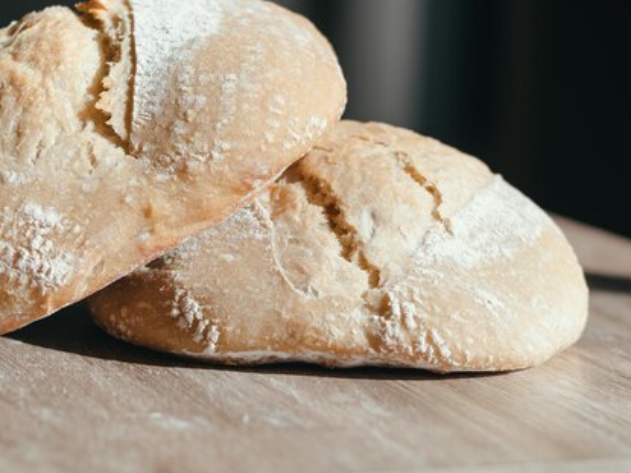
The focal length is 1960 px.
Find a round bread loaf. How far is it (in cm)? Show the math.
Location: (367, 268)
Edge pixels: (88, 300), (572, 254)
Size in the image = √((572 - 88)² + (300 - 254)²) = 486 px
Actual size ≈ 16.0 cm
Depth = focal length · actual size / size in the image = 1960 · 16.0 / 486 = 64.5 cm
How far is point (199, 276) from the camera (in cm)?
64.2
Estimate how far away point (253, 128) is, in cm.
62.9
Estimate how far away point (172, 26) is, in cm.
65.9
